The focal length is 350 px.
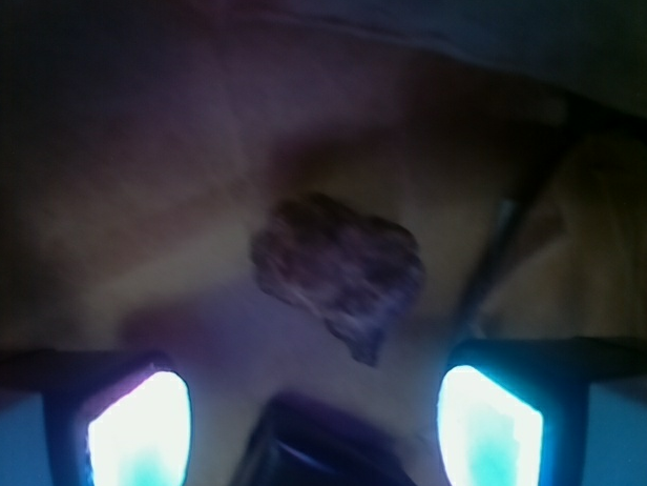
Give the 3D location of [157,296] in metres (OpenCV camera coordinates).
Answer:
(-0.042, 0.014, 0.085)

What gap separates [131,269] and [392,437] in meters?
0.08

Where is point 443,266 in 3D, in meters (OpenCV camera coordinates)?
(0.033, 0.006, 0.096)

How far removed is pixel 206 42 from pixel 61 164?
0.148 feet

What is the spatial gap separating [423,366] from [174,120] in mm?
91

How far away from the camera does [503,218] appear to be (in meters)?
0.10

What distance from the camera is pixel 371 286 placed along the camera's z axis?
0.07 meters

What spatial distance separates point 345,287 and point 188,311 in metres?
0.05

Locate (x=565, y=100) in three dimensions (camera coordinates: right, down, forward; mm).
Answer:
(69, -40, 96)

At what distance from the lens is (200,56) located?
8.0cm

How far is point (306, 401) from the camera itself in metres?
0.09

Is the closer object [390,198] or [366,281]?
[366,281]

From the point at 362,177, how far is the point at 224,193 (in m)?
0.04

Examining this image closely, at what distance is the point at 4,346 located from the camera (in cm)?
7.9

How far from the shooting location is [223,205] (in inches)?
3.31

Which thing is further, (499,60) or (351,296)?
(499,60)

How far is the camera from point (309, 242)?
0.07 meters

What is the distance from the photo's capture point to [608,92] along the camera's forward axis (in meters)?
0.10

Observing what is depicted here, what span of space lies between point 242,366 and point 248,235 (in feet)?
0.11

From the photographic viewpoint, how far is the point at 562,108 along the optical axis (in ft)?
0.32

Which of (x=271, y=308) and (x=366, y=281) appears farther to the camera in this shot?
(x=271, y=308)
